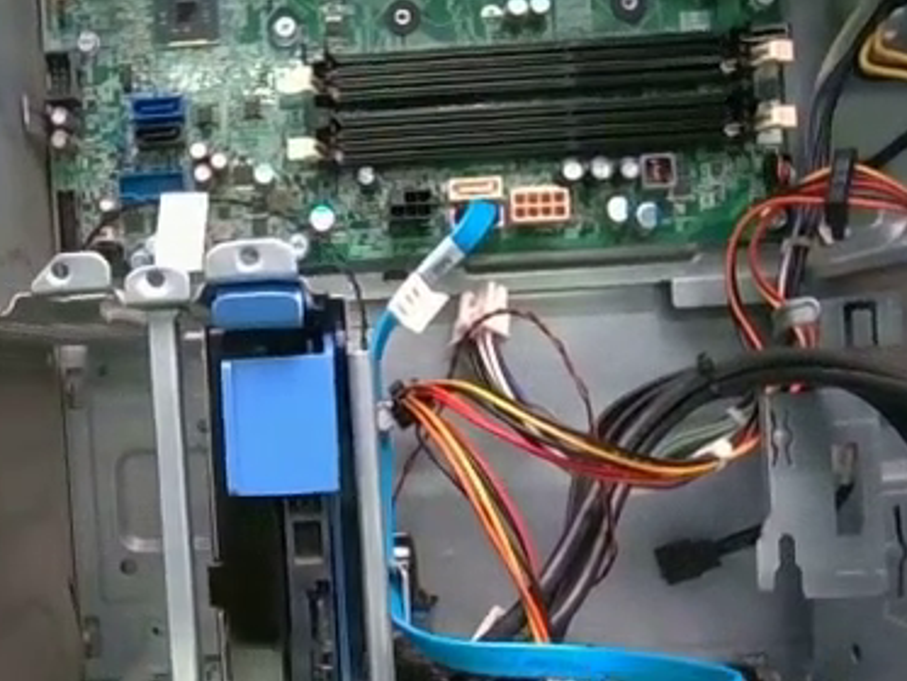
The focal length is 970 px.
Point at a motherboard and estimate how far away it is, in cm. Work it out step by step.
Pixel: (344, 15)
Edges: (44, 31), (779, 31)
Size in the image = 779 - 44 = 735 px
Actual size ~ 24.2 cm
Depth = focal length * actual size / size in the image = 970 * 24.2 / 735 = 31.9 cm
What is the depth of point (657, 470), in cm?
26.5
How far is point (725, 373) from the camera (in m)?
0.280
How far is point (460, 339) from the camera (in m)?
0.322
